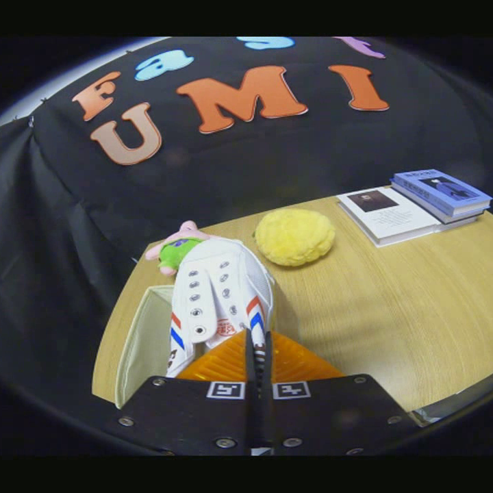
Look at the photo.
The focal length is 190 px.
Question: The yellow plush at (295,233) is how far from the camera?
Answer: about 31.7 cm

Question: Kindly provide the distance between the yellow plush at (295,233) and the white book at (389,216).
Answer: about 23.9 cm

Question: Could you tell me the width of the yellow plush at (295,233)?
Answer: about 15.0 cm

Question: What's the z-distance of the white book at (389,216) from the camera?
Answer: about 34.7 cm

